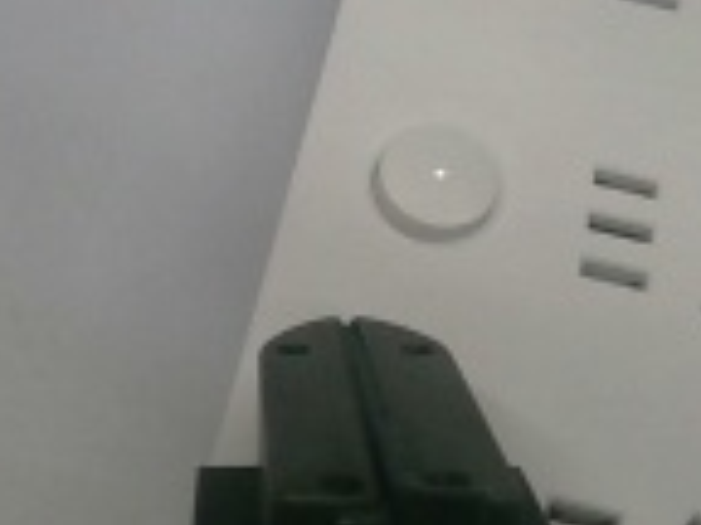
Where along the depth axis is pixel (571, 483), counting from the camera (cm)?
9.7 cm
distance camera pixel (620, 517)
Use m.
0.096 m
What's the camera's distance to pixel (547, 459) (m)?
0.098 m
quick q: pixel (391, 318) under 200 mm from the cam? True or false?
True
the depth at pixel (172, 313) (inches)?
6.0 in
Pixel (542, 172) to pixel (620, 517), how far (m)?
0.056 m
